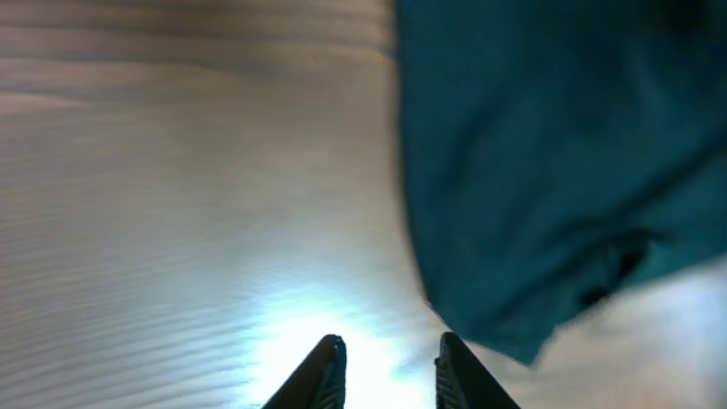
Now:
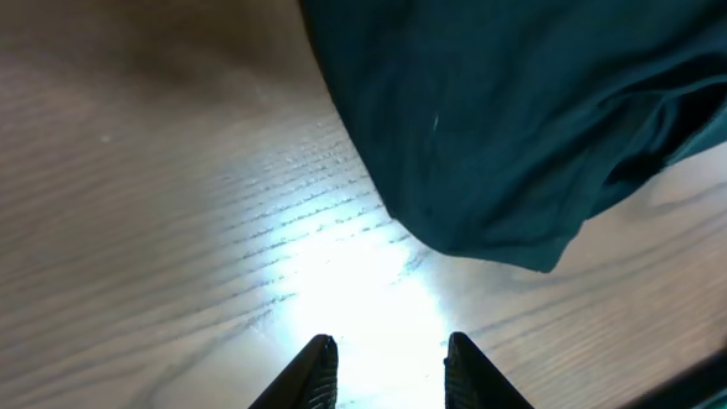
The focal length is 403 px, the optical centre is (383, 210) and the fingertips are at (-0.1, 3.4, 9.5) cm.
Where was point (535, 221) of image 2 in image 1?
[525, 323]
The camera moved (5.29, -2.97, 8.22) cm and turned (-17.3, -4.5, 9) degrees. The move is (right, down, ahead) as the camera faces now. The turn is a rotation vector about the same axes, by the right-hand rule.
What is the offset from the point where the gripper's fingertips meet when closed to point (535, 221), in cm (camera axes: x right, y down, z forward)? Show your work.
Match in image 1: (525, 323)
Lens distortion: small
With the camera's turn undone = (525, 323) rotated by (17.3, 4.5, -9) degrees = (564, 175)
Disparity in y = 175 − 221 = -46 px
Pixels from centre = 175 − 210 = -35 px
Depth = (focal length × move down − pixels from centre × move ahead) ÷ disparity = (403 × (-2.97) − (-35) × 8.22) ÷ (-46) = (-1196.91 − (-287.7)) ÷ (-46) = -909.21 ÷ (-46) = 19.8 cm
Right of the camera = (x − centre x) × depth ÷ focal length = (535 − 383) × 19.8 ÷ 403 = 7.5 cm
Down from the camera = (y − centre y) × depth ÷ focal length = (221 − 210) × 19.8 ÷ 403 = 0.5 cm
Offset = (right, down, depth) − fingertips = (7.5, 0.5, 19.8) − (-0.1, 3.4, 9.5) = (7.6, -2.9, 10.3) cm
Between the fingers? no
